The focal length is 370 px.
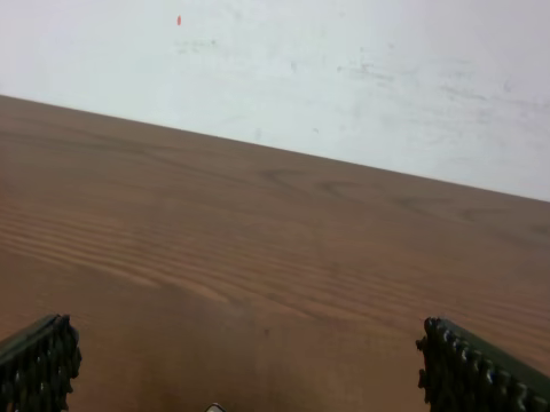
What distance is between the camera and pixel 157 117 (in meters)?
0.61

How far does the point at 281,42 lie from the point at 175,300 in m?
0.40

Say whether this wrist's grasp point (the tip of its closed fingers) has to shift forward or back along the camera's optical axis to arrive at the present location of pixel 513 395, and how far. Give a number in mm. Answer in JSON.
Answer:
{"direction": "back", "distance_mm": 26}

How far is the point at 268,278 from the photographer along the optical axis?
0.35 meters

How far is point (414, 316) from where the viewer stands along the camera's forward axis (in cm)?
34.7

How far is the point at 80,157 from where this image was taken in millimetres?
482

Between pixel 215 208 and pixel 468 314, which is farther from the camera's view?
pixel 215 208

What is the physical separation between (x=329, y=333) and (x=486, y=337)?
0.15 m

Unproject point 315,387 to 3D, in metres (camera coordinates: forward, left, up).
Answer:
(0.268, -0.029, -0.131)

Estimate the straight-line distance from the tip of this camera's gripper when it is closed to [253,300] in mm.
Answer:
238

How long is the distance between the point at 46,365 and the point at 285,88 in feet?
1.76

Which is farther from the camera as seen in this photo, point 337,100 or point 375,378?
point 337,100

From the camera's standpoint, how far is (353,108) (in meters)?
0.58

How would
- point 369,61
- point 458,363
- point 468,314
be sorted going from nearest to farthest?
point 458,363
point 468,314
point 369,61

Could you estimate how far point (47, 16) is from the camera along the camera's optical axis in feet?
1.77

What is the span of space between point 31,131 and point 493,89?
0.67 meters

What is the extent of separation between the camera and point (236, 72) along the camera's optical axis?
563 mm

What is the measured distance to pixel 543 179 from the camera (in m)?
0.61

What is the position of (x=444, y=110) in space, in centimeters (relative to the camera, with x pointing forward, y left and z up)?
(56.9, -25.3, 14.4)

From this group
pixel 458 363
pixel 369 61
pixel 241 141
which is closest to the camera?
pixel 458 363

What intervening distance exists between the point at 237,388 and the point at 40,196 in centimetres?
30.3

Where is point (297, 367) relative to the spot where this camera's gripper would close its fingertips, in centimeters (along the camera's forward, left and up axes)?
(18.4, -2.2, -8.7)

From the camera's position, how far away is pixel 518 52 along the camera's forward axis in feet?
1.72

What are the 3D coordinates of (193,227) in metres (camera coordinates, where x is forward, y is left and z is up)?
(0.399, 0.089, -0.023)

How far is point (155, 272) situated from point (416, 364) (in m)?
0.23

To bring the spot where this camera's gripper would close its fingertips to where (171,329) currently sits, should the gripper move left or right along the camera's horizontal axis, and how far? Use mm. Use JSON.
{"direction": "left", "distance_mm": 75}
